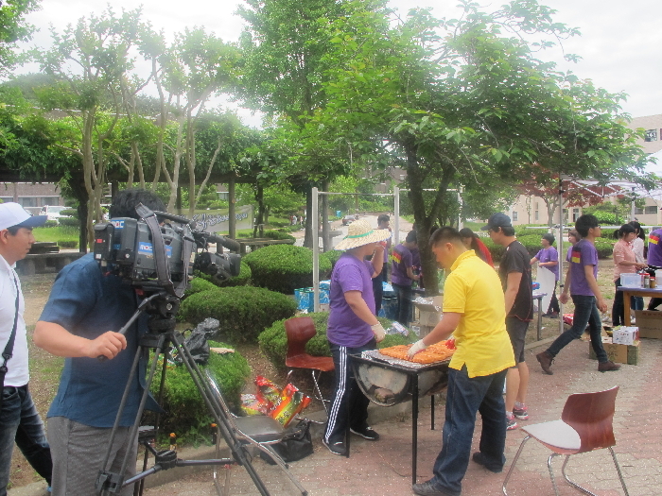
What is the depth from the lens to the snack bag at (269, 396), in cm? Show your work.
Opposite edges: (256, 376), (276, 405)
Real size parallel to the image plane ≈ 30.0 cm
Size in the image = √((276 - 256)² + (405 - 376)²) = 35 px
Focal length ≈ 540 px
Depth = focal length · real size / size in the image = 540 · 30.0 / 35 = 462.9 cm
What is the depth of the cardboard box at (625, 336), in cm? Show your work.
Opposite edges: (612, 335), (638, 335)
Real size parallel to the image plane ≈ 33.8 cm
Size in the image = 638 - 612 = 26 px
Depth = focal length · real size / size in the image = 540 · 33.8 / 26 = 702.0 cm
